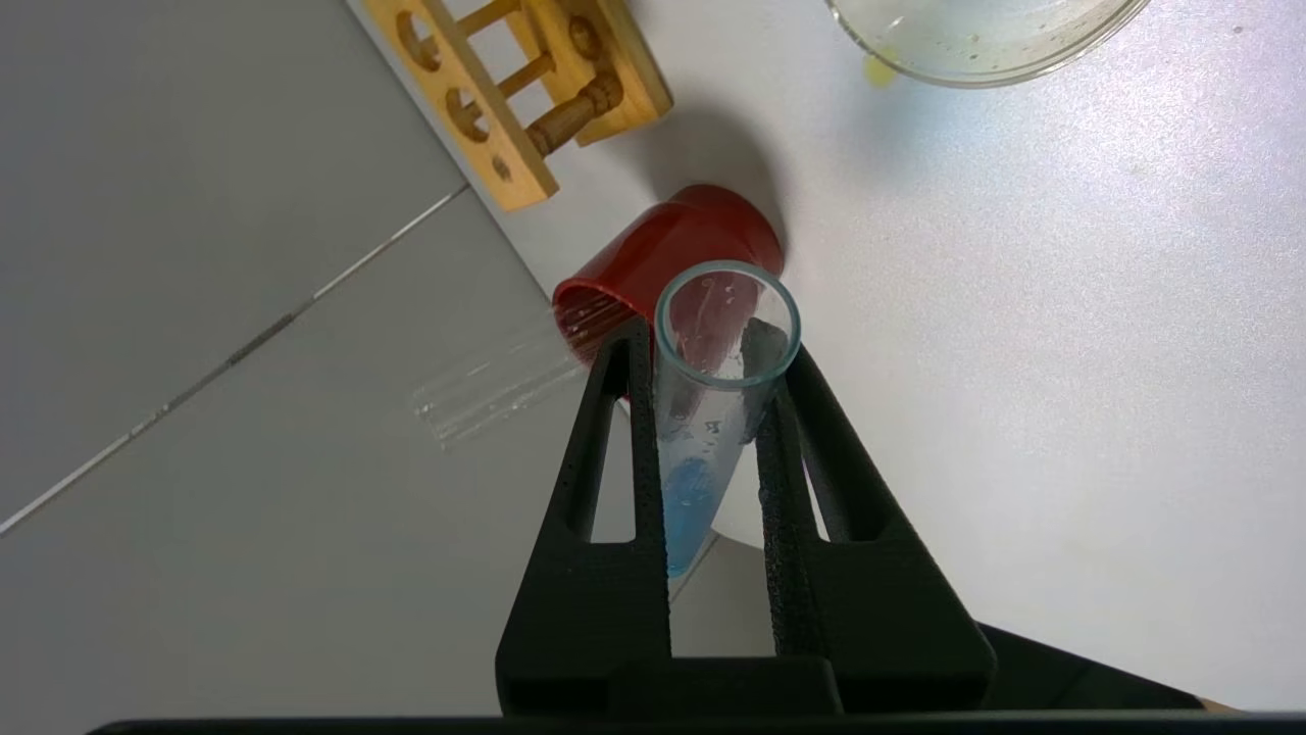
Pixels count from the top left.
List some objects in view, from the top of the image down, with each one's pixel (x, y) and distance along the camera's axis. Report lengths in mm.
1. wooden test tube rack: [601, 77], 297 mm
2. red plastic cup: [701, 224], 302 mm

